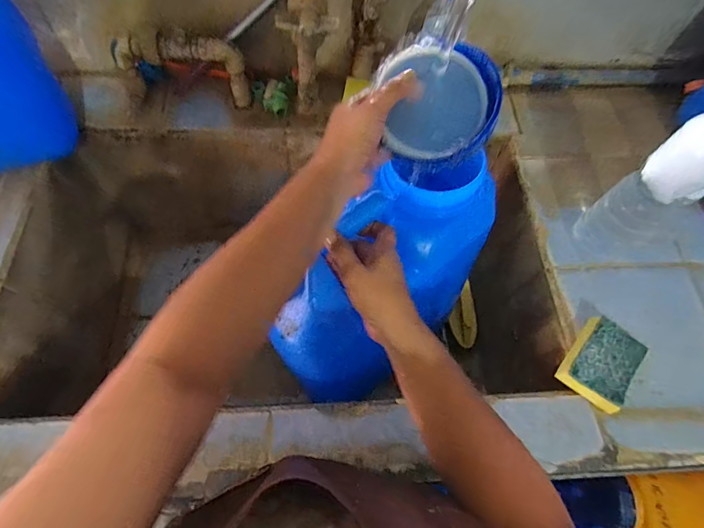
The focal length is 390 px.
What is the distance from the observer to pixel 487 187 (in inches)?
18.26

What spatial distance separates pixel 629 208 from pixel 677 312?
0.18 meters

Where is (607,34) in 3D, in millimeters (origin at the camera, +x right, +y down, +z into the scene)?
(433, -389, 680)

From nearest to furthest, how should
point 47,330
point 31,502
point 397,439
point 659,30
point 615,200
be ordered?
1. point 31,502
2. point 397,439
3. point 615,200
4. point 47,330
5. point 659,30

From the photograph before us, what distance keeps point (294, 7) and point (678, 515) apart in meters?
1.06

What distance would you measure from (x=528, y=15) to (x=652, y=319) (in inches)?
19.75

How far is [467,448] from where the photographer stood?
0.32 m

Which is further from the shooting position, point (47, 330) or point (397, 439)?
point (47, 330)

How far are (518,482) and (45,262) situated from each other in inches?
26.50

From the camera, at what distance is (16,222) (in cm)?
53.2

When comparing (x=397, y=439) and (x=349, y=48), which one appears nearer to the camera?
(x=397, y=439)

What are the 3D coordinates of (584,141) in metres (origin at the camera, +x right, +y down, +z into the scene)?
(0.398, -0.209, 0.682)

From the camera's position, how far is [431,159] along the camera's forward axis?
0.38 metres

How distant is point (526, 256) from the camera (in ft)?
2.03

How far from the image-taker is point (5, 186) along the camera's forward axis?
1.819 ft

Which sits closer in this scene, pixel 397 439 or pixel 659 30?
pixel 397 439

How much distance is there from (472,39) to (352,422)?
607 millimetres

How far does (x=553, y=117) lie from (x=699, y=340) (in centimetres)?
40.8

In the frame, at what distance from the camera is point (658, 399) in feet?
1.65

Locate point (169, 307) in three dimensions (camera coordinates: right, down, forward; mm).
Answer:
(-131, 32, 278)

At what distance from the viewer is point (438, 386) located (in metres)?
0.33

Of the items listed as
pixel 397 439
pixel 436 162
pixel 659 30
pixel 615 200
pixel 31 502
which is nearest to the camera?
pixel 31 502

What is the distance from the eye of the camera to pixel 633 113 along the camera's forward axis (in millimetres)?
702
